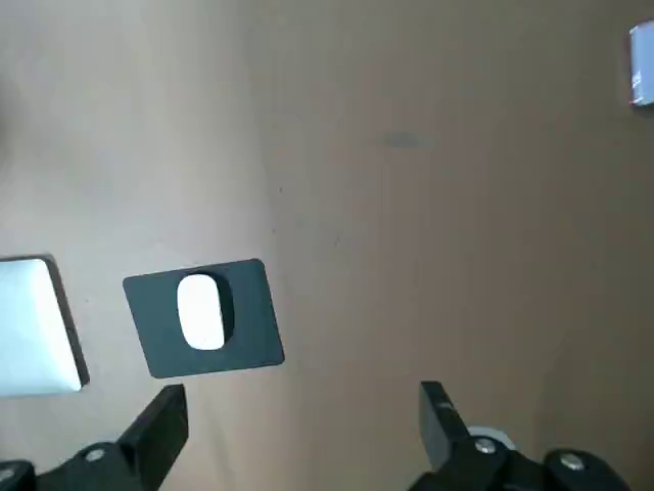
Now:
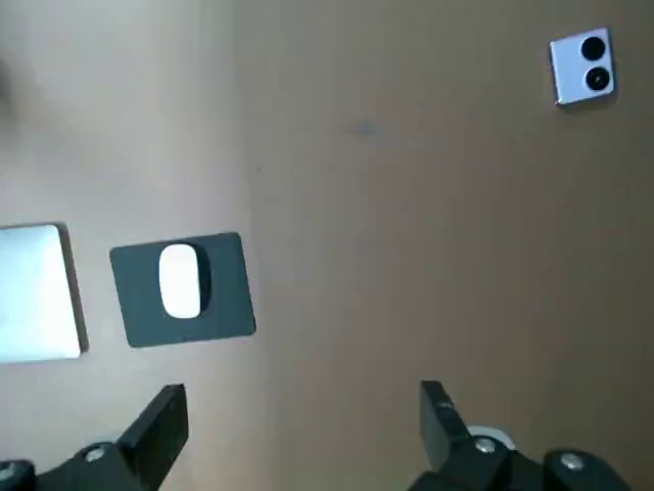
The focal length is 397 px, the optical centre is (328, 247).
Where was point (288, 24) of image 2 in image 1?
[309, 17]
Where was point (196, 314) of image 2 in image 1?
[220, 345]
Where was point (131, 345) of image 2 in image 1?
[153, 376]
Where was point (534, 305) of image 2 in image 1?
[589, 329]
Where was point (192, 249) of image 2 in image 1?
[212, 279]
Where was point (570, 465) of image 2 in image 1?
on the gripper
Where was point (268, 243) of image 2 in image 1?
[294, 270]
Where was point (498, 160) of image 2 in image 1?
[556, 172]
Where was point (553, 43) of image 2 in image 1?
[636, 29]
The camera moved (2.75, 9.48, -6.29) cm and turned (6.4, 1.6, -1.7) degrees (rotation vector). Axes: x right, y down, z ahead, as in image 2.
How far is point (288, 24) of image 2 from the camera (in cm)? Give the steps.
In image 1: (309, 17)
Lens distortion: small
Without the rotation = (309, 17) rotated by (-6.4, -1.6, 1.7) degrees = (305, 72)
Shift in y = 72 − 24 = 48 px
Pixels from centre = 72 − 247 = -175 px
Depth = (focal length × move down − pixels from centre × move ahead) / shift = (397 × 9.48 − (-175) × (-6.29)) / 48 = (3763.56 − 1100.75) / 48 = 2662.81 / 48 = 55.5 cm
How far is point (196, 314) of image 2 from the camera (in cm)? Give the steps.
In image 1: (220, 345)
Lens distortion: small
Without the rotation = (220, 345) rotated by (-6.4, -1.6, 1.7) degrees = (200, 391)
Shift in y = 391 − 314 = 77 px
Pixels from centre = 391 − 247 = 144 px
Depth = (focal length × move down − pixels from centre × move ahead) / shift = (397 × 9.48 − 144 × (-6.29)) / 77 = (3763.56 − (-905.76)) / 77 = 4669.32 / 77 = 60.6 cm
